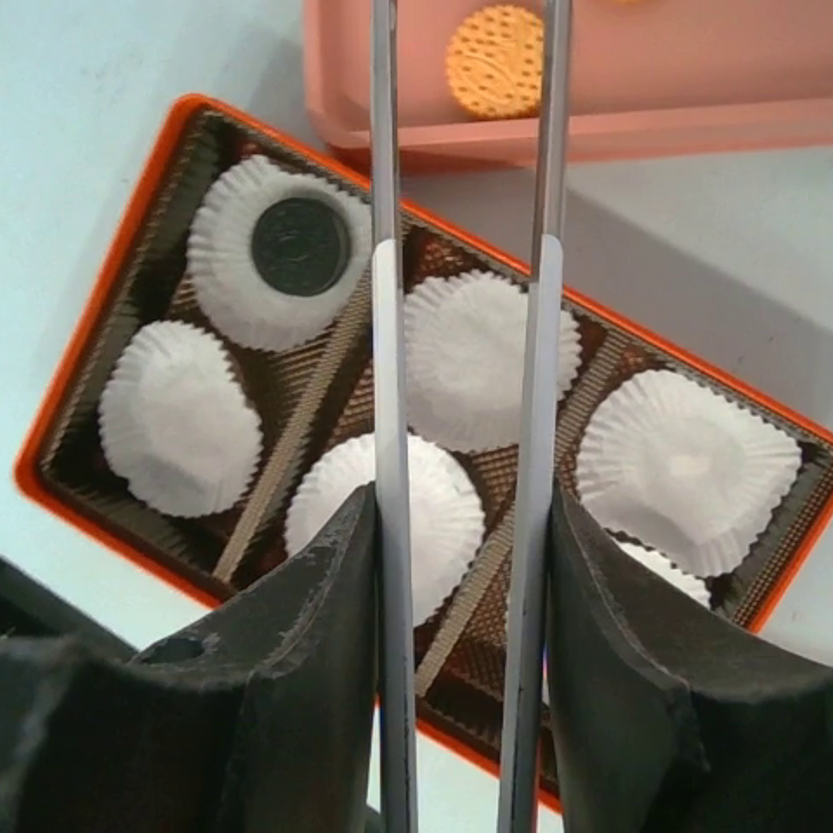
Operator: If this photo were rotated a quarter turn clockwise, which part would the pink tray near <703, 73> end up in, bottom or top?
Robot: Bottom
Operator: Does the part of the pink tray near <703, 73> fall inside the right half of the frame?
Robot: Yes
